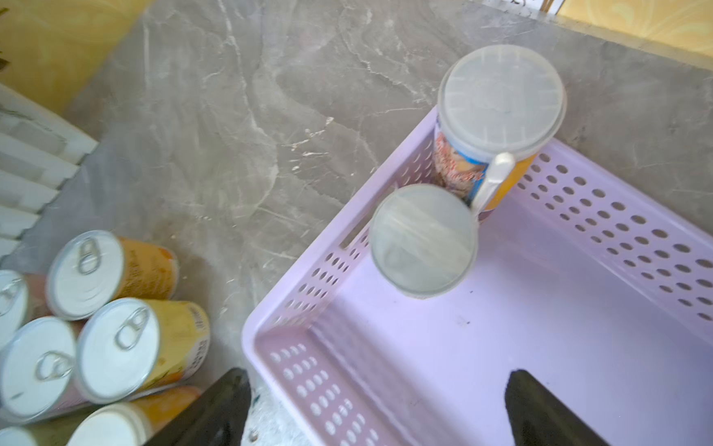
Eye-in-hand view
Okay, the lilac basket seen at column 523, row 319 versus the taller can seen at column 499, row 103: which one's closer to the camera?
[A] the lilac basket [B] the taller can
[B] the taller can
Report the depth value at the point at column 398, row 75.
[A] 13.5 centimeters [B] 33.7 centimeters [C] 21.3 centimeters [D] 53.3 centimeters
[B] 33.7 centimeters
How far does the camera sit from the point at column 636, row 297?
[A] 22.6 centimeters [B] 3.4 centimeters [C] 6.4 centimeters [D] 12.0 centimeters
[A] 22.6 centimeters
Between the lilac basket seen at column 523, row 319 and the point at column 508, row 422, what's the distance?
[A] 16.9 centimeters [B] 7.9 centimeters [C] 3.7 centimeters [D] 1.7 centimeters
[B] 7.9 centimeters
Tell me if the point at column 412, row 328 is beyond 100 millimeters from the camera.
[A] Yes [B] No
[A] Yes
